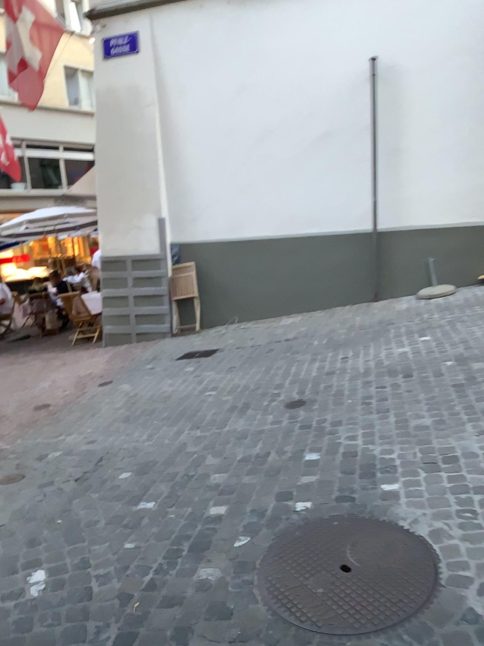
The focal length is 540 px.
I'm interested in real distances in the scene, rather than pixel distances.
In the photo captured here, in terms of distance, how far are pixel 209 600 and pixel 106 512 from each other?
0.99 m

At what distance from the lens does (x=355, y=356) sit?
482 cm

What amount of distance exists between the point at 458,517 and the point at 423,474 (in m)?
0.39

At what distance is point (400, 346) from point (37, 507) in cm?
323

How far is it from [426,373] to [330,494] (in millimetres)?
1722

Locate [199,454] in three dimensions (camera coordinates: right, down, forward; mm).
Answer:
(-267, 883, 3439)

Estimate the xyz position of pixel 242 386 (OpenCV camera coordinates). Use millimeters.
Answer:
(9, 609, 4672)

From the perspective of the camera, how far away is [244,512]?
264 centimetres

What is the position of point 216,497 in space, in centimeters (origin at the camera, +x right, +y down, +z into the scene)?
(-13, 95, 284)

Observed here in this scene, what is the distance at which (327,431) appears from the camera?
3414 mm

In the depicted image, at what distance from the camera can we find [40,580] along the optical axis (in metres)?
2.29

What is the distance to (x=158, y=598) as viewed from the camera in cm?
212

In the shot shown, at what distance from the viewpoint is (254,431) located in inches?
144

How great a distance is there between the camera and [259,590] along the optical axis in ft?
6.76

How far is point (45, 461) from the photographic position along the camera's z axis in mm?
3750

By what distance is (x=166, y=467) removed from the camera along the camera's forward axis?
10.9ft

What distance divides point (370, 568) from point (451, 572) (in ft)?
0.96
